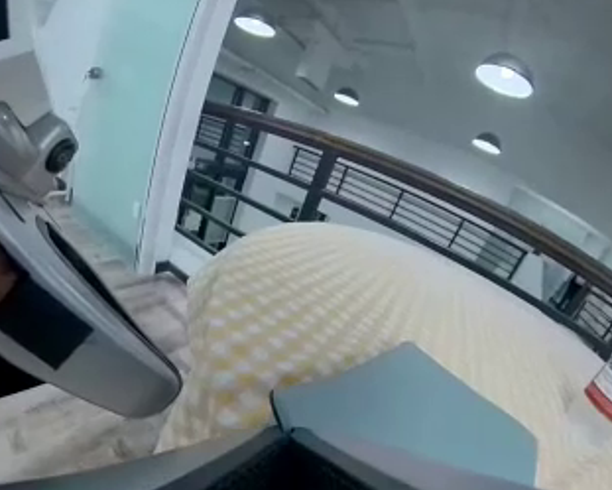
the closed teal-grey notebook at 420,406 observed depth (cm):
18.2
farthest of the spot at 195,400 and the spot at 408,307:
spot at 408,307
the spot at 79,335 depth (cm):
7.6
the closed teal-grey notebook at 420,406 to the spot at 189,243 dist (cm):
184.2
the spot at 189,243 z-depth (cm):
182.3
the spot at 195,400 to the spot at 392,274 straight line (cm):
39.8
